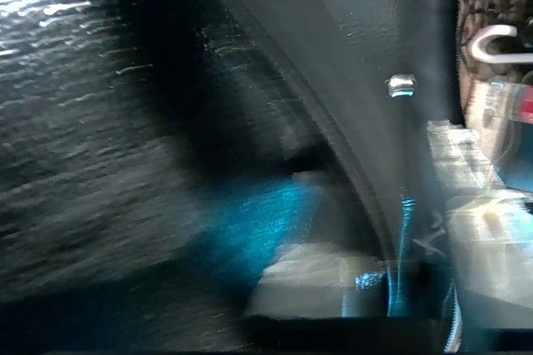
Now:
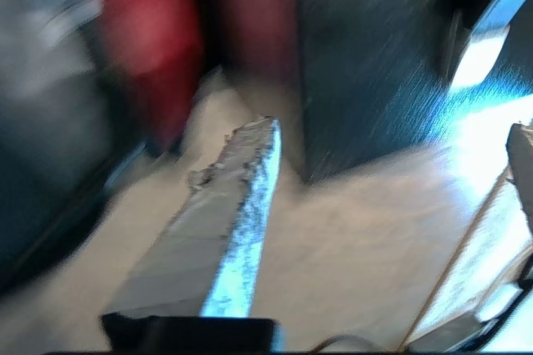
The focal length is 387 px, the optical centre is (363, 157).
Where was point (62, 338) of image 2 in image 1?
out of view
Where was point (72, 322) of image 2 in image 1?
out of view
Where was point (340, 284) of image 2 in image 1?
out of view
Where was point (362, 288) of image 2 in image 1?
out of view
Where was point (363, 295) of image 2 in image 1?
out of view
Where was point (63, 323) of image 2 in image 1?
out of view
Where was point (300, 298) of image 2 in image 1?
out of view
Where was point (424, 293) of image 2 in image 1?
out of view
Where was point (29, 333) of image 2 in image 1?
out of view
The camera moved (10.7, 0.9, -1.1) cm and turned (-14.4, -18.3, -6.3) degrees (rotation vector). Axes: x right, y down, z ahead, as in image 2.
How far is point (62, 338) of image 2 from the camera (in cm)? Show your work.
Match in image 1: out of view, so can't triangulate
Estimated depth ≈ 31.3 cm
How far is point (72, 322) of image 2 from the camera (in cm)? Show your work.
Match in image 1: out of view, so can't triangulate
Estimated depth ≈ 31.1 cm
